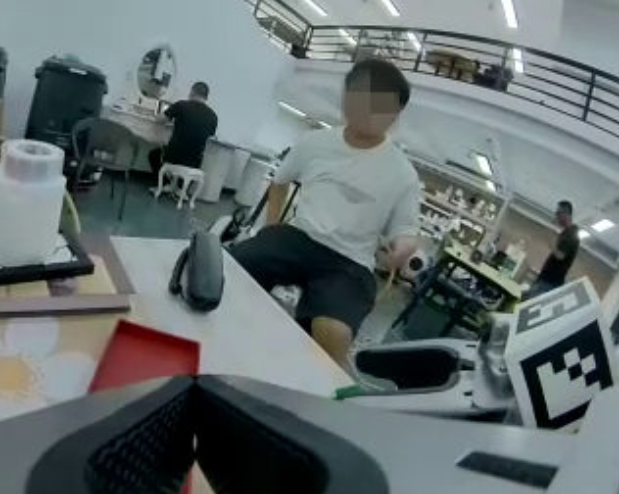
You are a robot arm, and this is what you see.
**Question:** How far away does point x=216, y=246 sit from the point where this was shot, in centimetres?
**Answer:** Close to 48.7 centimetres.

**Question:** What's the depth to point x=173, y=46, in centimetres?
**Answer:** That's 252.4 centimetres.

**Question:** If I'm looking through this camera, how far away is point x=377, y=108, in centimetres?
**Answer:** It's about 89.8 centimetres away.

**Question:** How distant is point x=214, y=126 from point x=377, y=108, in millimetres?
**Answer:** Somewhere around 2234 millimetres.

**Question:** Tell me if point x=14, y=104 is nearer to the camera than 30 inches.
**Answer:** no

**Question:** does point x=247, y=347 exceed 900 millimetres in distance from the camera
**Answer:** no

